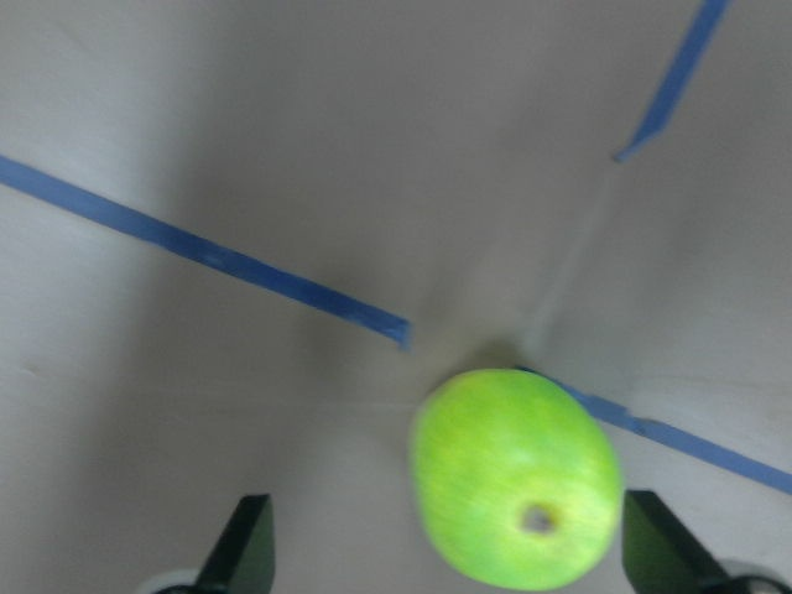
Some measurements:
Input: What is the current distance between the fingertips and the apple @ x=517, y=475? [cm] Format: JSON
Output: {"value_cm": 4.2}
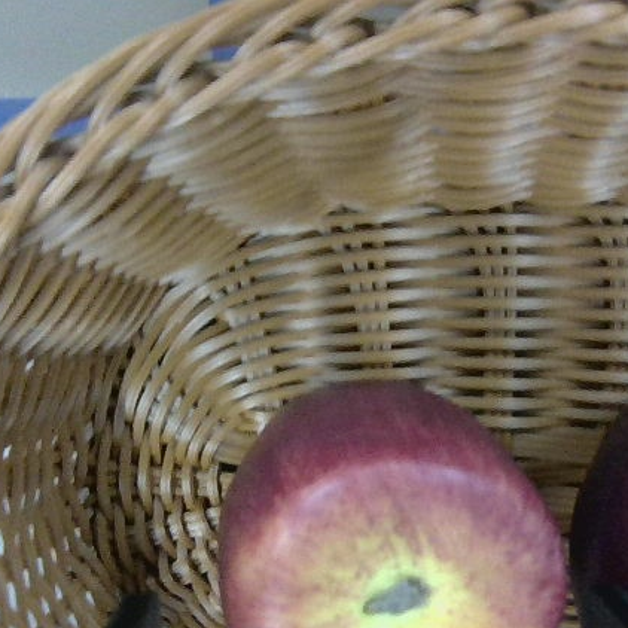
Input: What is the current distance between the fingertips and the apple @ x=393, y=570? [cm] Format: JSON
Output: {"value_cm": 3.5}
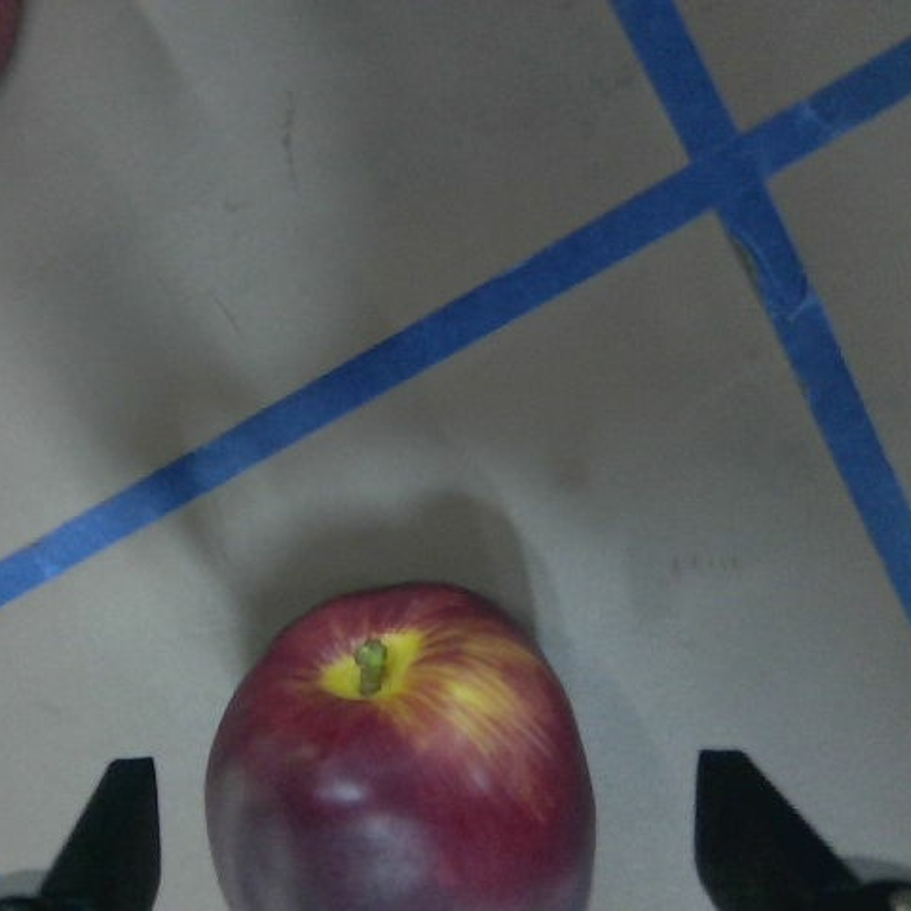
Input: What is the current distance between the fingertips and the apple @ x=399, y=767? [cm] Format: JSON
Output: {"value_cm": 1.7}
